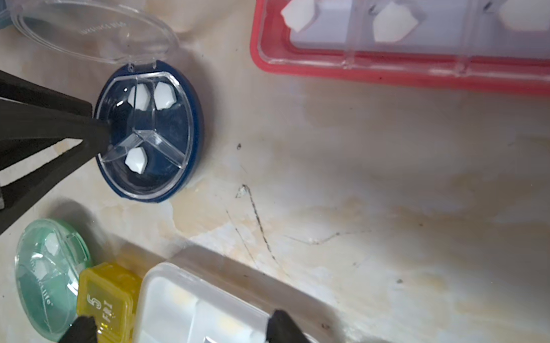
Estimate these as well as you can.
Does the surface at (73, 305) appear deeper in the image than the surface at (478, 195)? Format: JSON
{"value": true}
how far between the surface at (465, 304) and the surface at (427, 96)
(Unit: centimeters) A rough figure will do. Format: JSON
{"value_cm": 7}
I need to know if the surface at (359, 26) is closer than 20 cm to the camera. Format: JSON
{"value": true}
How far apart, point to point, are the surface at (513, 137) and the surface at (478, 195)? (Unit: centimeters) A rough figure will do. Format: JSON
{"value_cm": 2}
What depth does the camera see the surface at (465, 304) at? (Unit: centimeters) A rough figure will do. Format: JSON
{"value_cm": 15}
